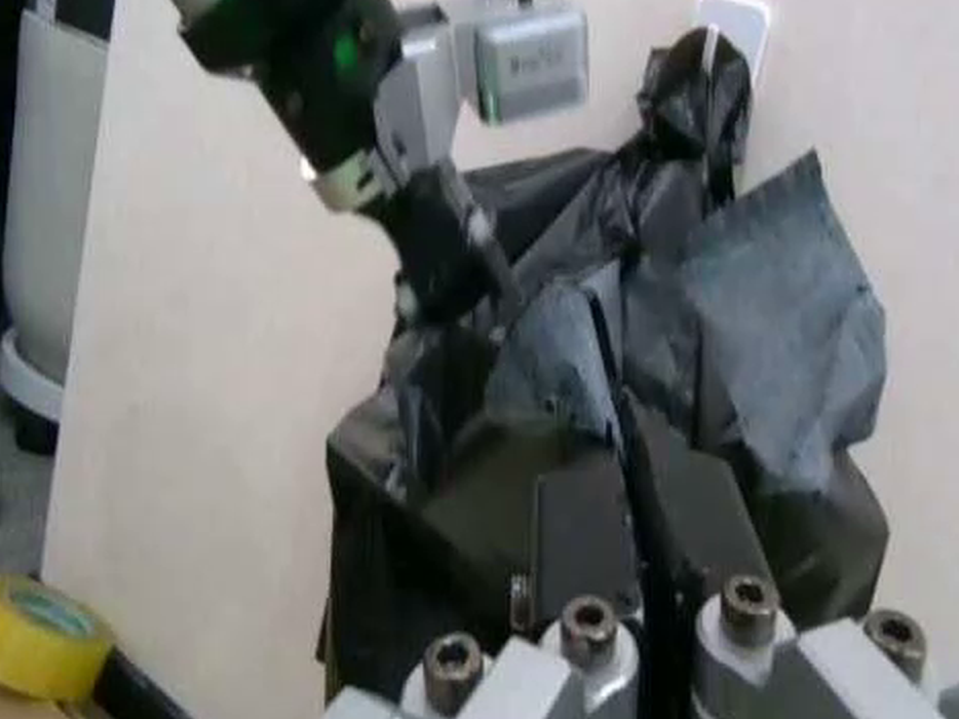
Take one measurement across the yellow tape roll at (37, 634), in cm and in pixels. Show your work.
True span ≈ 9.9 cm
Endpoints: (12, 689), (57, 592)
Span in the image = sqrt((57 - 12)^2 + (689 - 592)^2) = 107 px
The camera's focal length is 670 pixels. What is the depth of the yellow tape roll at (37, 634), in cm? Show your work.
Distance = focal length * true span / span in the image = 670 * 9.9 / 107 = 62.0 cm
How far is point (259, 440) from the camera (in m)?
0.620
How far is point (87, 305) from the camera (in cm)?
70.3
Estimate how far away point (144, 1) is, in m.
0.647
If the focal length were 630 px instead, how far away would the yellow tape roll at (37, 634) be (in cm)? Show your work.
Distance = focal length * true span / span in the image = 630 * 9.9 / 107 = 58.3 cm
